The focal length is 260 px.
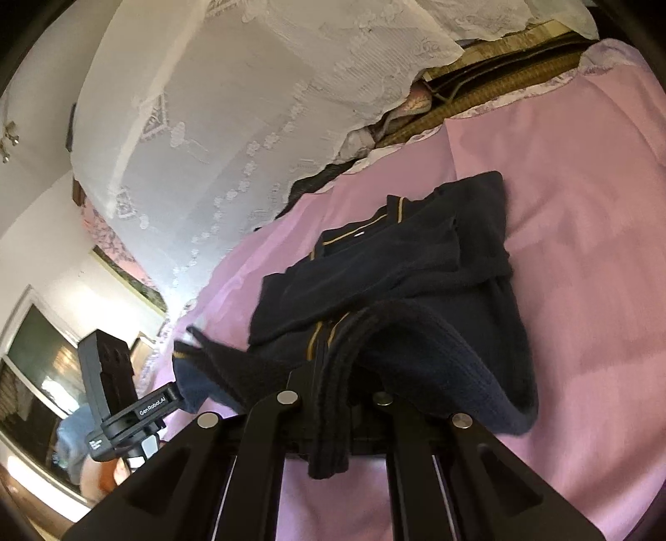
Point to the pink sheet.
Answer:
[583,208]

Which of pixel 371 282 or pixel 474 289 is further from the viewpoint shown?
pixel 371 282

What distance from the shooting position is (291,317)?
12.01 inches

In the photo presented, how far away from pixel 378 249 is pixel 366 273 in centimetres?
3.6

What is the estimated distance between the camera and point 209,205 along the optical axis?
754 millimetres

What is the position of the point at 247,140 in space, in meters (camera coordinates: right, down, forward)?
(-0.235, -0.382, 0.589)

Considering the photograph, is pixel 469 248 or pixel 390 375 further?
pixel 469 248

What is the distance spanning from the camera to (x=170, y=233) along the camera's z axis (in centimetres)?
84.8

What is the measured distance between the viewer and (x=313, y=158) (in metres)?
0.60

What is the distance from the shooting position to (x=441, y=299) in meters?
0.18

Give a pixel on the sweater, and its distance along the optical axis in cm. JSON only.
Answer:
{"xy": [416, 258], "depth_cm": 22.6}

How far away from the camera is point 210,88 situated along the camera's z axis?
18.78 inches

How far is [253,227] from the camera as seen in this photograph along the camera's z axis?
31.53 inches

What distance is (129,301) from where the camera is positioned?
1.40m

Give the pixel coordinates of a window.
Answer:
(38, 375)

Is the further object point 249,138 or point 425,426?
point 249,138

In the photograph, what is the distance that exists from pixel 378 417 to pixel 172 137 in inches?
34.52

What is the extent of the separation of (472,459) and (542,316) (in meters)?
0.12

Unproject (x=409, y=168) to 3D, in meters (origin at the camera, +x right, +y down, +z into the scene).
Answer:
(0.109, -0.165, 0.339)

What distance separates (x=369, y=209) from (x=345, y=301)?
0.18m
